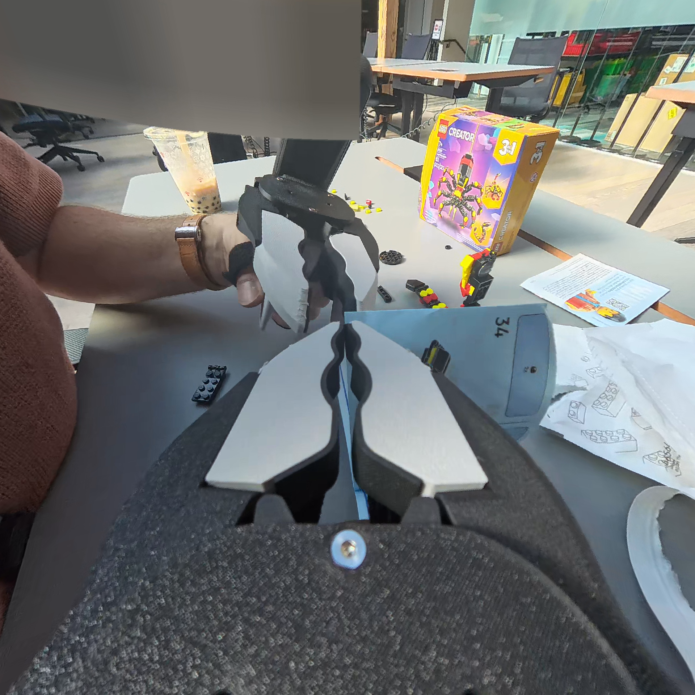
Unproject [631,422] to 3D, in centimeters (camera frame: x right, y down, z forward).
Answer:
(19.7, 5.2, 20.2)

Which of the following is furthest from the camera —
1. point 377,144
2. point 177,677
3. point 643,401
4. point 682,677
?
point 377,144

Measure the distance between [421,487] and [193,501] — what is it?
0.157 feet

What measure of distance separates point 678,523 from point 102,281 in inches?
19.32

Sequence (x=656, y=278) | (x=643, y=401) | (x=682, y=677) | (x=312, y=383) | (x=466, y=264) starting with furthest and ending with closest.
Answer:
(x=656, y=278) > (x=466, y=264) > (x=643, y=401) > (x=682, y=677) > (x=312, y=383)

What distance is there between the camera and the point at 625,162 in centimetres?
290.2

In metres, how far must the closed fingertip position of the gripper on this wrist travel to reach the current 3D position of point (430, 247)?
0.337

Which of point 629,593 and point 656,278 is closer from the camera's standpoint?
point 629,593

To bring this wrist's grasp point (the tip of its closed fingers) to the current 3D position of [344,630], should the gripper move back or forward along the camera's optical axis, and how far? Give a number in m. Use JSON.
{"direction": "back", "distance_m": 0.102}

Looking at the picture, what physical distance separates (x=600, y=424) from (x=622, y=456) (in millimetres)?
23

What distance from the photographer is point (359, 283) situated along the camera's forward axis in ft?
0.554

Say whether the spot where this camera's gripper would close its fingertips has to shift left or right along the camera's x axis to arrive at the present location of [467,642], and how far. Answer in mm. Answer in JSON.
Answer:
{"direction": "right", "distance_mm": 17}

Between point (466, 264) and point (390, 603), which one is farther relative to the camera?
point (466, 264)

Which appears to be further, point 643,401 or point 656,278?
point 656,278

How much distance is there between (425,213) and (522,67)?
2587 millimetres

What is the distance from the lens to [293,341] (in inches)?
11.91

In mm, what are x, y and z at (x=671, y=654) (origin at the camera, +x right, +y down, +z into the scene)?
(159, 150, 143)

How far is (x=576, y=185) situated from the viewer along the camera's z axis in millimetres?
2498

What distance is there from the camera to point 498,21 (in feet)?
12.215

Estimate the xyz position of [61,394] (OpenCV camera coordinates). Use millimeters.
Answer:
(-223, 36, 228)

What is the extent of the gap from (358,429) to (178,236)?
0.884 ft

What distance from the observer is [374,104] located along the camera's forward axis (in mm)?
3305

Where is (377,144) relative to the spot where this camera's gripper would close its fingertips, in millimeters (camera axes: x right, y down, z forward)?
(87, -576, 699)

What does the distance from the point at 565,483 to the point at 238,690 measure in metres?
0.235

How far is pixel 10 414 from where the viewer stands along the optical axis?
18.3 centimetres

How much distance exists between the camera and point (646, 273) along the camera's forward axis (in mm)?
363

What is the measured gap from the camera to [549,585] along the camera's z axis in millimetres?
46
